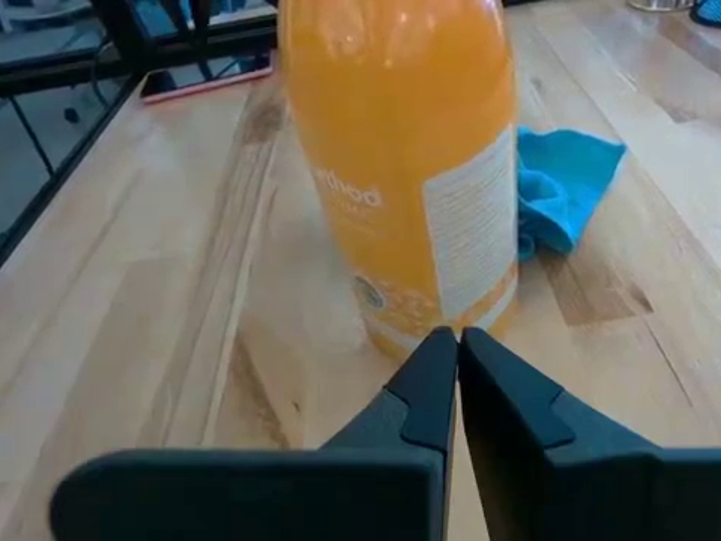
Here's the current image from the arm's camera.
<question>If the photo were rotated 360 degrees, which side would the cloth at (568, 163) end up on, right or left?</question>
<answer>right</answer>
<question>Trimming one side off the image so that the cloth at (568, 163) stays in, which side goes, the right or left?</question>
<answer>left</answer>
